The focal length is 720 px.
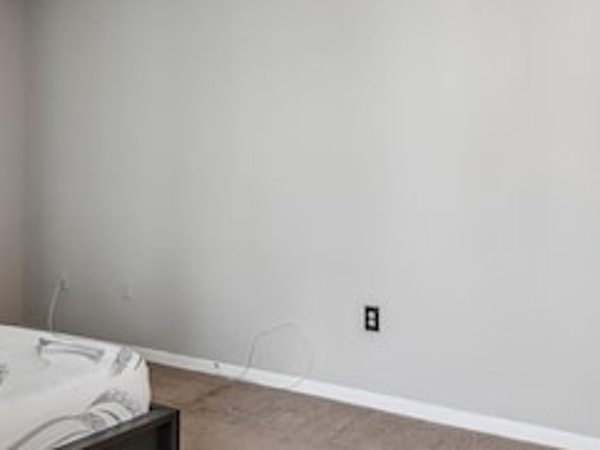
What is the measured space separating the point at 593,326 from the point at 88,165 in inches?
127

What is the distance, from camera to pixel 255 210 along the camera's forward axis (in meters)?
3.99

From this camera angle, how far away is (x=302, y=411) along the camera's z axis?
3.52 meters

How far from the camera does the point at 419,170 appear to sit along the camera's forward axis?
3411 millimetres

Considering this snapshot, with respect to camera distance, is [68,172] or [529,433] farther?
[68,172]

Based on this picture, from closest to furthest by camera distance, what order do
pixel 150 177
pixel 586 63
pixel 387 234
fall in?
1. pixel 586 63
2. pixel 387 234
3. pixel 150 177

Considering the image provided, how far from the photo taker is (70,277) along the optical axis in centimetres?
485

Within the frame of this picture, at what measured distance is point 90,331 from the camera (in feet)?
15.6

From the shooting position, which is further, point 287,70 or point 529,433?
point 287,70

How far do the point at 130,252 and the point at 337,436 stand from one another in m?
1.99

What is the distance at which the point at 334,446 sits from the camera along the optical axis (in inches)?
122

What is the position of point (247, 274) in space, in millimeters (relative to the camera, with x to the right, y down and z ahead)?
(-301, 271, 4038)

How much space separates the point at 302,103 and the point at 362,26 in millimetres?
513

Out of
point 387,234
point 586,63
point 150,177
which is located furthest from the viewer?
point 150,177

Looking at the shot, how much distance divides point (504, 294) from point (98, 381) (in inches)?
71.7

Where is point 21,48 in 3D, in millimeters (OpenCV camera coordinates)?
(-2004, -1272, 4987)

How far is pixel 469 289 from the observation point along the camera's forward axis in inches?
130

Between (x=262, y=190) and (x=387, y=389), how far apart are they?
124 cm

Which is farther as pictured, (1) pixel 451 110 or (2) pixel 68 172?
(2) pixel 68 172

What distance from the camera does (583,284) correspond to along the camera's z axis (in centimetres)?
302

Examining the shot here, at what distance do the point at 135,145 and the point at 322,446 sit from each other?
2.31 m

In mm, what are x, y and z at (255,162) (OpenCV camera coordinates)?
(-257, -354, 3973)

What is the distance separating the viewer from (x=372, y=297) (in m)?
3.60
